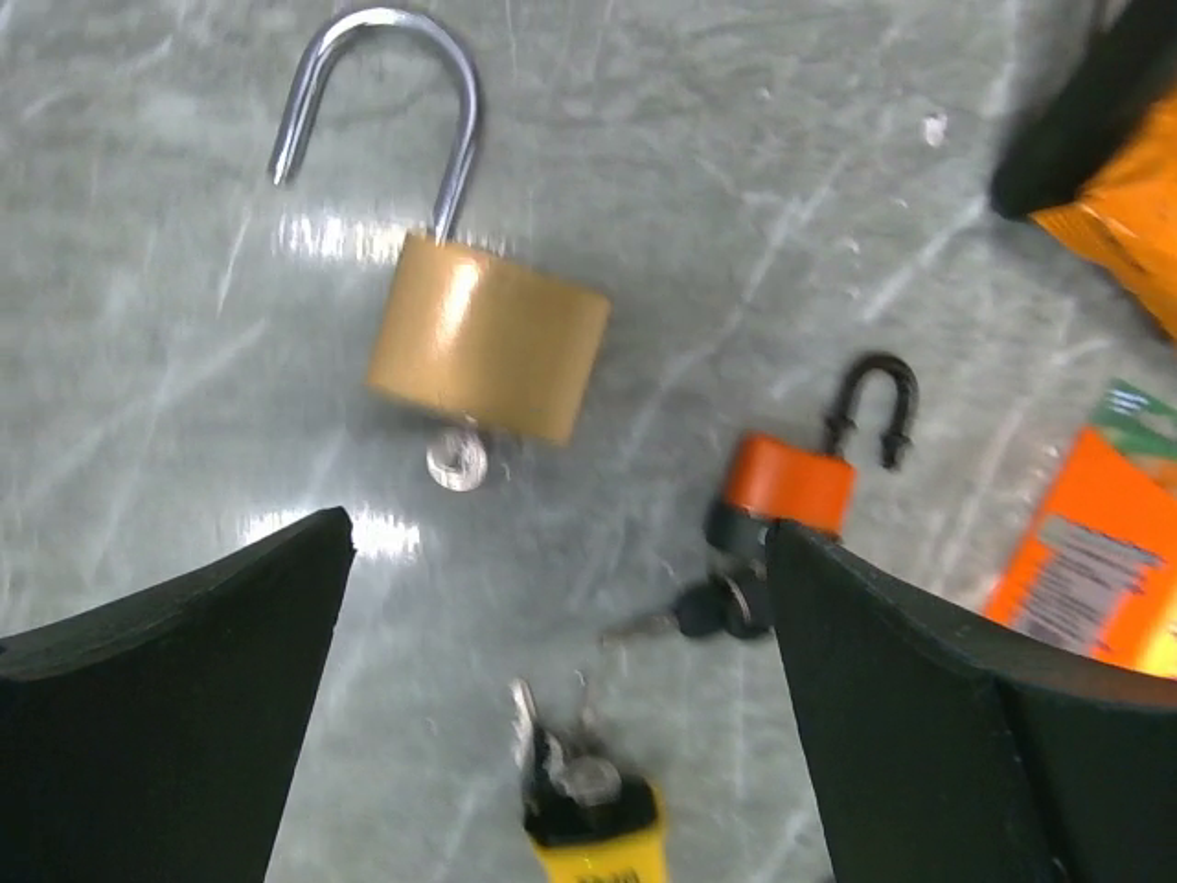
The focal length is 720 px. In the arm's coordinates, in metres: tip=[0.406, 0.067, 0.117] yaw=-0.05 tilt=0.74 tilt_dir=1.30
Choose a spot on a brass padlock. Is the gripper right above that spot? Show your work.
Brass padlock: pixel (488, 341)
Where the gripper would land: (515, 451)
Error right in the picture ≈ -0.010 m
Error up in the picture ≈ 0.038 m
Picture right, in the arm's axes = (cos(yaw), sin(yaw)) = (cos(-0.05), sin(-0.05)) = (0.999, -0.050)
Picture up, in the arm's axes = (-sin(yaw), cos(yaw)) = (0.050, 0.999)
Move = error right × picture right + error up × picture up = -0.010 × (0.999, -0.050) + 0.038 × (0.050, 0.999) = (-0.008, 0.038) m
Target = tip + move = (0.406, 0.067) + (-0.008, 0.038) = (0.398, 0.105) m
Distance to move = √((-0.008)² + 0.038²) = 0.039 m
Lined up (within 0.02 m)? 0.039 ≥ 0.02, so no
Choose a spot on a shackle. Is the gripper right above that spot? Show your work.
Shackle: pixel (337, 35)
Where the gripper would land: (515, 451)
Error right in the picture ≈ -0.052 m
Error up in the picture ≈ 0.126 m
Picture right, in the arm's axes = (cos(yaw), sin(yaw)) = (cos(-0.05), sin(-0.05)) = (0.999, -0.050)
Picture up, in the arm's axes = (-sin(yaw), cos(yaw)) = (0.050, 0.999)
Move = error right × picture right + error up × picture up = -0.052 × (0.999, -0.050) + 0.126 × (0.050, 0.999) = (-0.046, 0.128) m
Target = tip + move = (0.406, 0.067) + (-0.046, 0.128) = (0.360, 0.195) m
Distance to move = √((-0.046)² + 0.128²) = 0.136 m
Lined up (within 0.02 m)? 0.136 ≥ 0.02, so no
